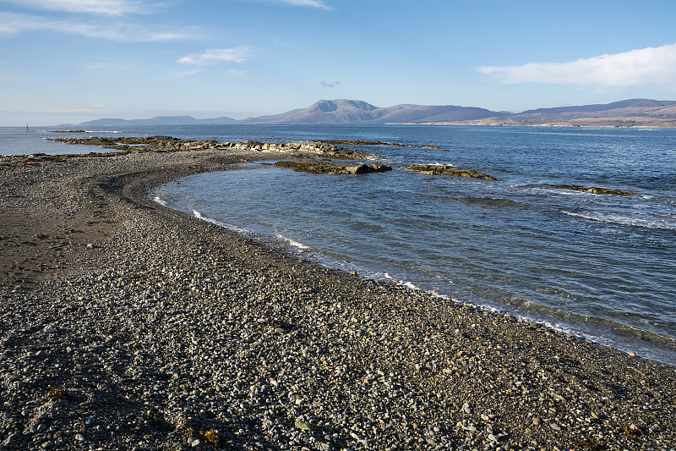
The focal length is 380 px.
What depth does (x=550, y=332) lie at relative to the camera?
37.7 feet

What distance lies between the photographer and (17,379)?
739 centimetres

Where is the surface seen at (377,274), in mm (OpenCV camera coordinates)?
(1643, 2049, 15930)

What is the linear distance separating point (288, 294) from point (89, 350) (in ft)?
19.4

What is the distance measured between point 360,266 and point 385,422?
990 centimetres

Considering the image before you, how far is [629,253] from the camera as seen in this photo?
1869 centimetres

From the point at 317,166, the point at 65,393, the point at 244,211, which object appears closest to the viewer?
the point at 65,393

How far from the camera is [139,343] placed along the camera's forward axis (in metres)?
9.48

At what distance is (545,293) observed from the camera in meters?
14.2

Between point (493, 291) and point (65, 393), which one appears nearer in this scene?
point (65, 393)

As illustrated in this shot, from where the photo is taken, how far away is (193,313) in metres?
11.2

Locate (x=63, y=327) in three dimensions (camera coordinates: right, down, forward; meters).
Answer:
(-7.18, 2.68, 9.97)

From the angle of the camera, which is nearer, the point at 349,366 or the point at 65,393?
the point at 65,393

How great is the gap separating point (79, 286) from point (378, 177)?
1463 inches

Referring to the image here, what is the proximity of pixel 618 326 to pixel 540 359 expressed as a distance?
4.13m

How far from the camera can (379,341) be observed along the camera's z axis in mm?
10312

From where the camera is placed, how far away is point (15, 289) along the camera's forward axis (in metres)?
12.2

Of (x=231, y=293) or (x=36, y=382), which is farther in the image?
(x=231, y=293)

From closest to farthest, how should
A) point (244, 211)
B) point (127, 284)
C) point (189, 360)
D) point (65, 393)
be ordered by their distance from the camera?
point (65, 393) < point (189, 360) < point (127, 284) < point (244, 211)

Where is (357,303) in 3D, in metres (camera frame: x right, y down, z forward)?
(0.67, 2.60, 12.77)

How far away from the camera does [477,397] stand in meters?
8.21

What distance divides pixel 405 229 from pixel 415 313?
11121 millimetres

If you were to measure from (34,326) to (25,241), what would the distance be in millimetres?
9720
